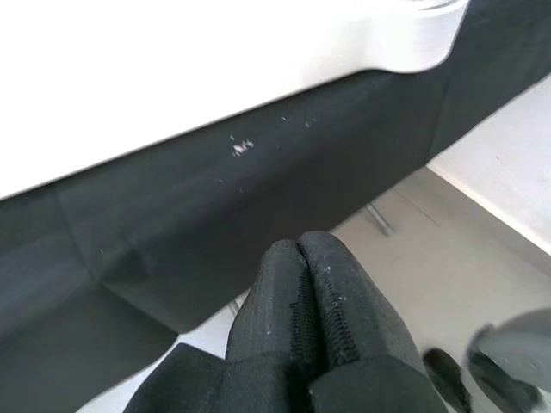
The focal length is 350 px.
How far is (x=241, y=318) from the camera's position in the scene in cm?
7.2

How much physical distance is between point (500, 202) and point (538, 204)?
9.1cm

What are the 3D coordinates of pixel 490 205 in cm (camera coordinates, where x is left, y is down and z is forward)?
(-54.4, -0.1, 91.0)

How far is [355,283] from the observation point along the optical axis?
7.2cm

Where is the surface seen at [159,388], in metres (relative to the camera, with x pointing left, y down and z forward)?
(0.022, 0.033, 0.063)

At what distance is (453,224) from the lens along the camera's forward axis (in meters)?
0.89

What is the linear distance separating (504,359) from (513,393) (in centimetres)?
4.1

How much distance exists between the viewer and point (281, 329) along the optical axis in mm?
64

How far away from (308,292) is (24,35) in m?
0.12

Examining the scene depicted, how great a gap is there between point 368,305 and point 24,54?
0.13m

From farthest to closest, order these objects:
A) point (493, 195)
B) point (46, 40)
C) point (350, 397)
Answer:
point (493, 195), point (46, 40), point (350, 397)

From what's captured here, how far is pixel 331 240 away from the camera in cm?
9.2

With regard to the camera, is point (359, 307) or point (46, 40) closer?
point (359, 307)

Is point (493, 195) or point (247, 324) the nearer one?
point (247, 324)

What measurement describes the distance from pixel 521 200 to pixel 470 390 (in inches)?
21.29

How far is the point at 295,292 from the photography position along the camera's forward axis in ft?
0.24

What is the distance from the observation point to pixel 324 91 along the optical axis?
0.678ft

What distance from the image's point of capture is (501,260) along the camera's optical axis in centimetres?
82.5

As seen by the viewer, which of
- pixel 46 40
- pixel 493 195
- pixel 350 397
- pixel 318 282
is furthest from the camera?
pixel 493 195

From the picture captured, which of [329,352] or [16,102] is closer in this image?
[329,352]

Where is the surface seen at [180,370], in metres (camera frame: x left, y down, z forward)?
(0.019, 0.031, 0.065)

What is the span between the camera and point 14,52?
0.11 m
